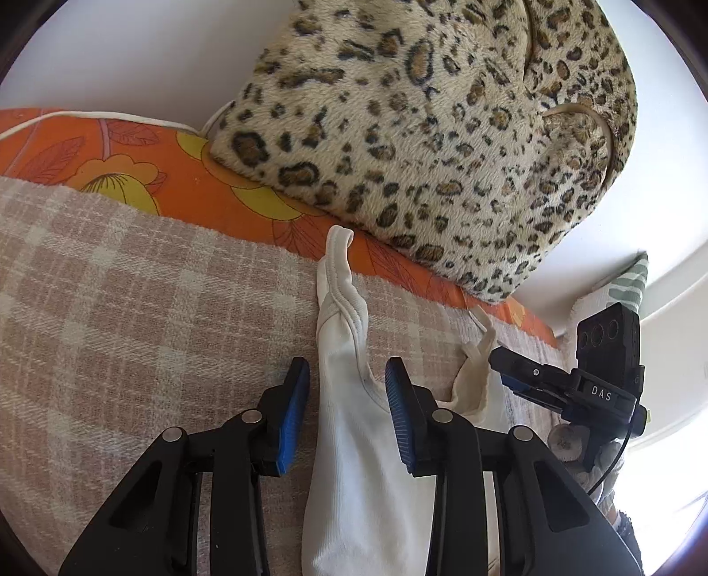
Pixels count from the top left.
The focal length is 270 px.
Q: How big is the depth gap between point (546, 264) and the orange floral sheet at (133, 164)?
A: 29.3 centimeters.
Q: depth of the leopard-print plush blanket at (443, 133)
A: 14.7 centimeters.
Q: Could you estimate how far the beige checked blanket at (133, 319) is from the camera?
A: 7.8 centimeters.
Q: how far apart the orange floral sheet at (133, 164) and the beige checked blanket at (133, 319)
A: 9.1 centimeters.
Q: How far away from the viewer does point (565, 346) sit?
A: 52.5 centimeters.
